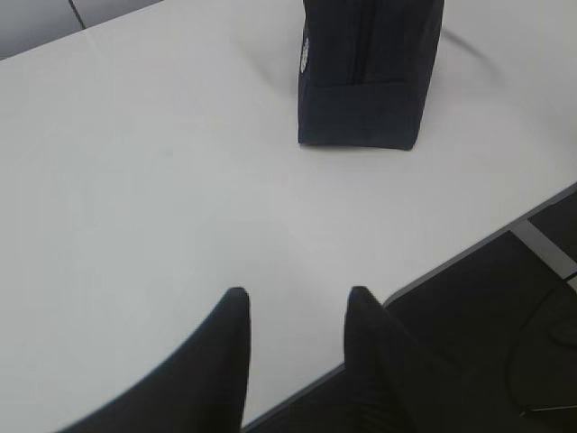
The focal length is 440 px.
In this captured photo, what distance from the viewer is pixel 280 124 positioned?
51.2 cm

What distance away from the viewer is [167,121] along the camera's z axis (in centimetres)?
52.7

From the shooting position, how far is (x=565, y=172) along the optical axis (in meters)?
0.443

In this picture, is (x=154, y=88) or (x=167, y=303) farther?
(x=154, y=88)

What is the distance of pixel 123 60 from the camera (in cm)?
60.2

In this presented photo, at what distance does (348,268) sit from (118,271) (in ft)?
0.692

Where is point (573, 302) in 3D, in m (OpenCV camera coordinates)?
(0.644, 0.227, 1.009)

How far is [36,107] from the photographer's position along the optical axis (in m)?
0.556

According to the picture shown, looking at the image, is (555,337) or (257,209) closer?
(257,209)

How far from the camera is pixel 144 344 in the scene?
1.212 ft

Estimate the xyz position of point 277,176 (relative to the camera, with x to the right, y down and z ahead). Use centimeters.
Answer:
(-1.2, -2.7, 46.7)

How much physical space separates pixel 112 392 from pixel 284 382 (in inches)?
5.29

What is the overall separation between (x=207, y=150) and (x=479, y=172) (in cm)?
28.8

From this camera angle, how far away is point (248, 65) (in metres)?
0.579

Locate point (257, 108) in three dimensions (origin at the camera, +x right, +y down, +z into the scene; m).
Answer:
(-0.037, -0.111, 0.530)

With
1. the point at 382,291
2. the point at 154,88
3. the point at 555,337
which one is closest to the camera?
the point at 382,291

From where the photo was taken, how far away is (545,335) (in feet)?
3.187

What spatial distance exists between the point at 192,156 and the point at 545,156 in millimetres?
371

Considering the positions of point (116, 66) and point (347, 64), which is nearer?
point (347, 64)

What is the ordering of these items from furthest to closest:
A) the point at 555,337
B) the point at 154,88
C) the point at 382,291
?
the point at 555,337
the point at 154,88
the point at 382,291

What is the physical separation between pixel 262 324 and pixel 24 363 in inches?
7.75

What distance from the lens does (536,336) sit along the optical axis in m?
0.971

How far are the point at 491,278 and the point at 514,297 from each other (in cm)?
6.1
